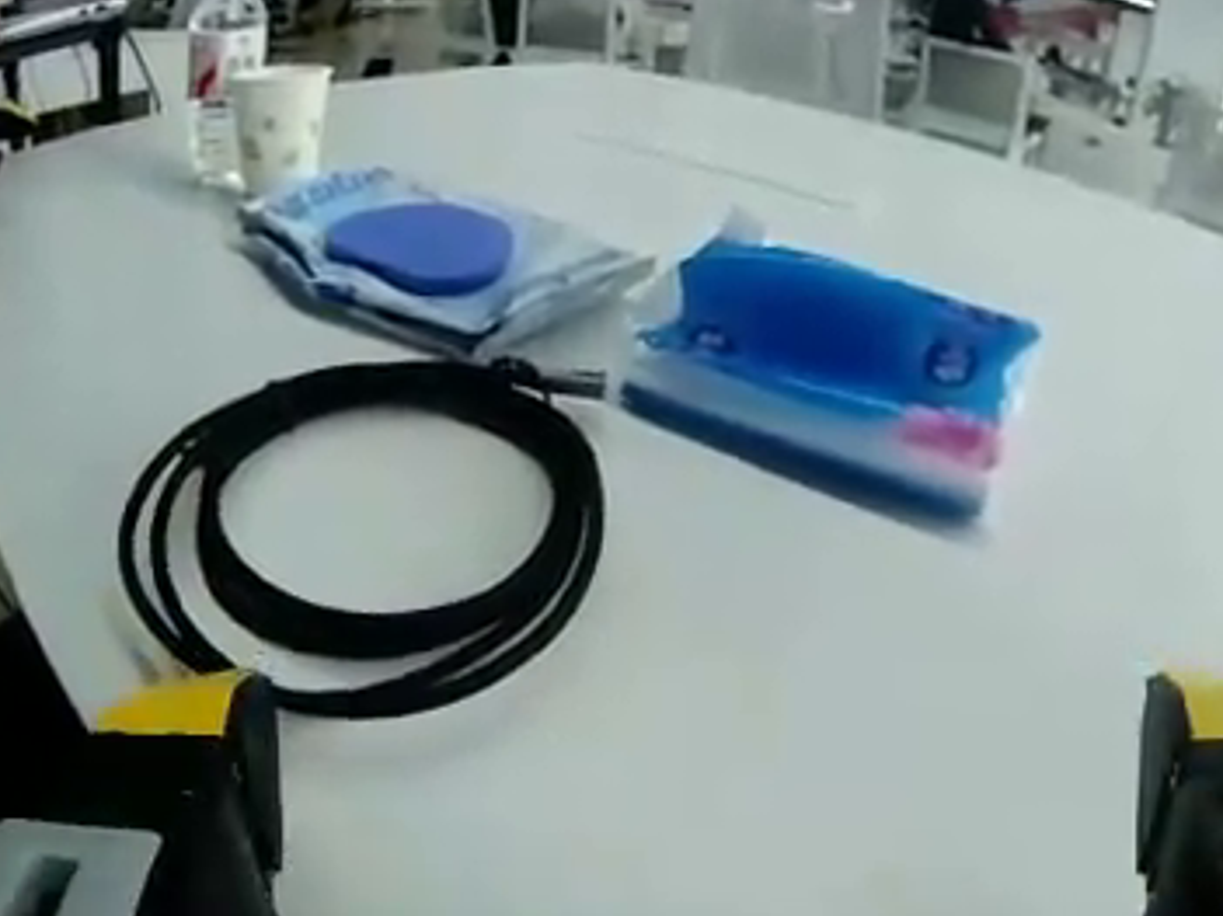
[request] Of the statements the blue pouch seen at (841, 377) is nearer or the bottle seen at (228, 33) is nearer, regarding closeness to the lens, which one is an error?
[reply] the bottle is nearer
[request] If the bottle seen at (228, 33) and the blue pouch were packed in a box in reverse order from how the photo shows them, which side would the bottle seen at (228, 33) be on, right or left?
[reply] right
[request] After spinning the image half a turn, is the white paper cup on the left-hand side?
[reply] no
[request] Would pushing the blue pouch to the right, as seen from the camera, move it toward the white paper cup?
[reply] no
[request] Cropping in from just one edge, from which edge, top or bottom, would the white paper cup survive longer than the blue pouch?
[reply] bottom
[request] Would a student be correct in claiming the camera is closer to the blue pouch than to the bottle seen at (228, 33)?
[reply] yes
